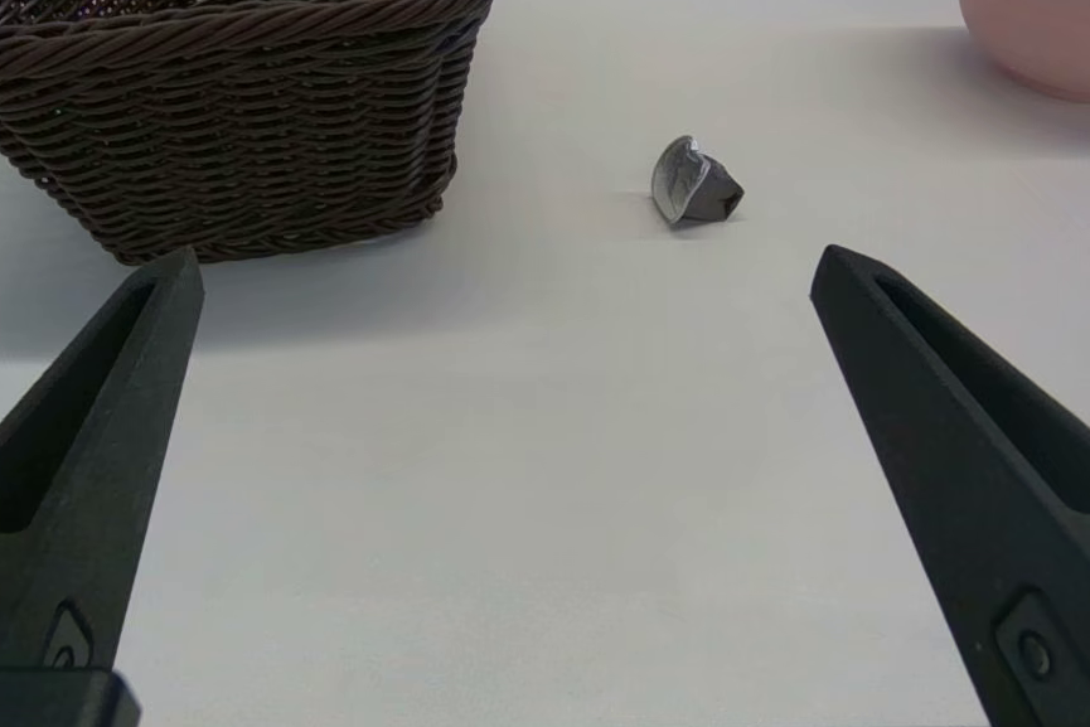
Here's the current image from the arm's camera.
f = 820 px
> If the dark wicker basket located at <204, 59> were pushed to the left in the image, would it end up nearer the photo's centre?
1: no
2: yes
1
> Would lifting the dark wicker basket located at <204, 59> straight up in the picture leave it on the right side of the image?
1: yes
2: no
2
